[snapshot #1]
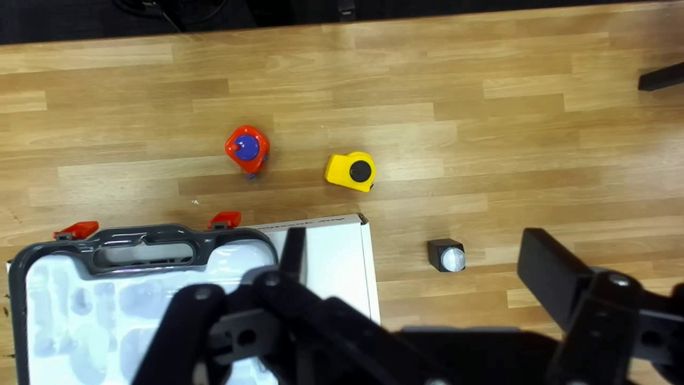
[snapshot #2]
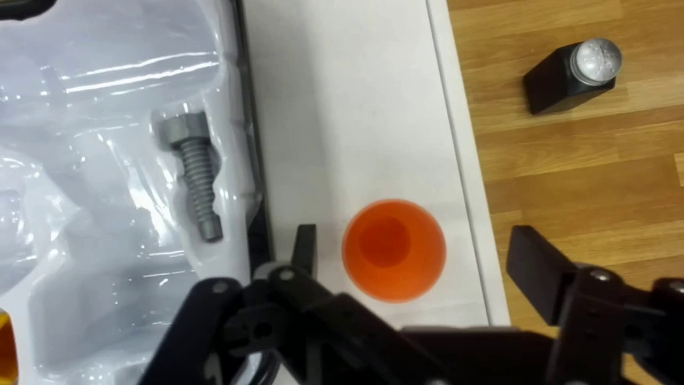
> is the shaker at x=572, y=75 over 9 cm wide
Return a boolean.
False
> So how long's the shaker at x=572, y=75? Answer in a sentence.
End to end, the shaker at x=572, y=75 spans about 7 cm.
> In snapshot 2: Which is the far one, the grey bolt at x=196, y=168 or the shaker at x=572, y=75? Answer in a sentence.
Seen from the camera, of the grey bolt at x=196, y=168 and the shaker at x=572, y=75 the further one is the shaker.
